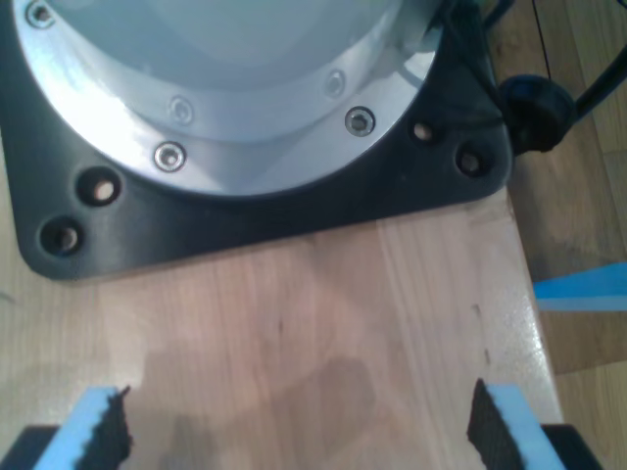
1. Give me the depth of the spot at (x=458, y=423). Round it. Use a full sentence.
Measured from the camera, the spot at (x=458, y=423) is 18cm away.
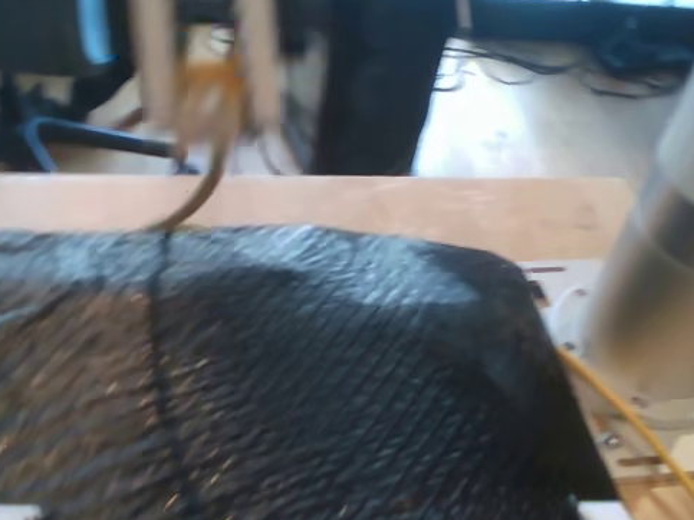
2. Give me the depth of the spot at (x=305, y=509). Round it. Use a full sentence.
Measured from the camera, the spot at (x=305, y=509) is 39cm away.
